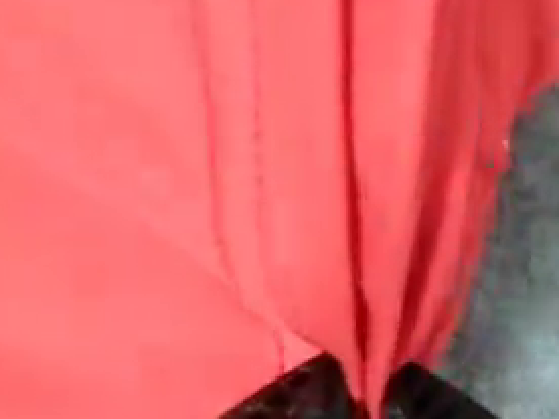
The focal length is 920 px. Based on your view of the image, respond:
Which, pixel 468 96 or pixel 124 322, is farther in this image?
pixel 124 322

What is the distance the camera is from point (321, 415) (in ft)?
0.369

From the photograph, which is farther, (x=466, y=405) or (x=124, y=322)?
(x=124, y=322)

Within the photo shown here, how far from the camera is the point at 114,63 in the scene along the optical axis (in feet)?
0.405

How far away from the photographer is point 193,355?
134mm

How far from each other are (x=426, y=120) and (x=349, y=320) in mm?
28

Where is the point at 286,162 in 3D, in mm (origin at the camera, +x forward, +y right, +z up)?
(114, 1, 6)

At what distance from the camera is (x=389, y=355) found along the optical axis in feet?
0.390

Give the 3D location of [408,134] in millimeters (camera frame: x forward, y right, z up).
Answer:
(108, 15, 9)

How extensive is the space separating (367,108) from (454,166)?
14mm

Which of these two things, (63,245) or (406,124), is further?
(63,245)

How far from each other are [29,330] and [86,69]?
0.039m

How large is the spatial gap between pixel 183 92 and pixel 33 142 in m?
0.023

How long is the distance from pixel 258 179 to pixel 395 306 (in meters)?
0.024

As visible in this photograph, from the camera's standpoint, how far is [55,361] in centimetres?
13.8

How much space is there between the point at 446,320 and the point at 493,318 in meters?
0.012

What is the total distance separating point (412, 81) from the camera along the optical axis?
4.17 inches

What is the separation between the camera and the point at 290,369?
13.1 centimetres

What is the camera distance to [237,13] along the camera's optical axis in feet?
0.366

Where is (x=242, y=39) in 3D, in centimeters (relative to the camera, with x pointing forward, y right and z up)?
(11.2, -0.4, 2.0)

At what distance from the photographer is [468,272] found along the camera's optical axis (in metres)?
0.130
